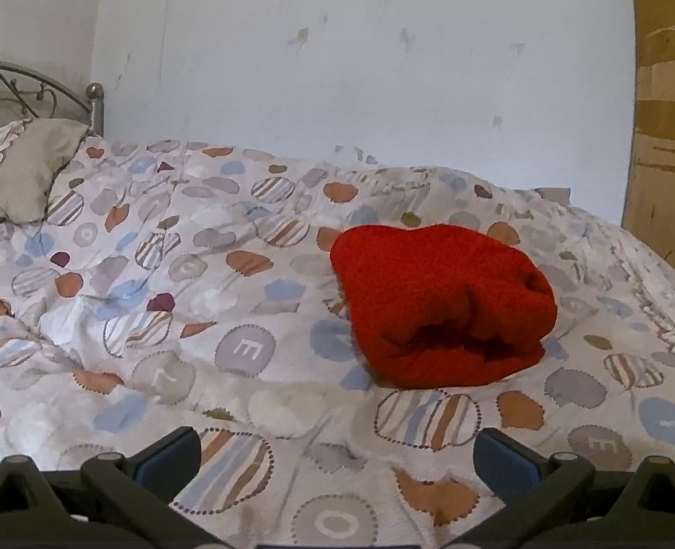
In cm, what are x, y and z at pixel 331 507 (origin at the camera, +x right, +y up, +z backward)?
(-0.4, -13.8, -22.8)

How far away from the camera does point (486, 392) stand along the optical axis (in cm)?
33.8

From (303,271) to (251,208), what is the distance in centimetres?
19.7

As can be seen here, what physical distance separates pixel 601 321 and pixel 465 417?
309 millimetres

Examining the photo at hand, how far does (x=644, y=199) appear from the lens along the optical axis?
4.429ft

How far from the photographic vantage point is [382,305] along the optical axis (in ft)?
1.06

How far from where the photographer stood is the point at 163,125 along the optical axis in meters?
1.66

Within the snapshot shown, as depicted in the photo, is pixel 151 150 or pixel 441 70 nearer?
pixel 151 150

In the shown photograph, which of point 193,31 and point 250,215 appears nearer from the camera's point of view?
point 250,215

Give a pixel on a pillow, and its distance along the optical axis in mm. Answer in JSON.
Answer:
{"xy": [10, 175], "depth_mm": 646}

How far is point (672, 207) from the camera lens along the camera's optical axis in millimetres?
1159

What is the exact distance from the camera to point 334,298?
1.598 ft

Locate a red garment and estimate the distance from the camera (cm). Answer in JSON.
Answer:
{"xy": [442, 302], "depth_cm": 31.4}

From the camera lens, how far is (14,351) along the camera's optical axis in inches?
15.30

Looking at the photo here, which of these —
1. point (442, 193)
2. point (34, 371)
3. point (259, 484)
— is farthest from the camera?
point (442, 193)

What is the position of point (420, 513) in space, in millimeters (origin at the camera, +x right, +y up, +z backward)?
(49, -137, -217)

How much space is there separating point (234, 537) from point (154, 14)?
2001mm

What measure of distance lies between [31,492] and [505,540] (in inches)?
3.63

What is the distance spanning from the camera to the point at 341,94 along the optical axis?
1.56m
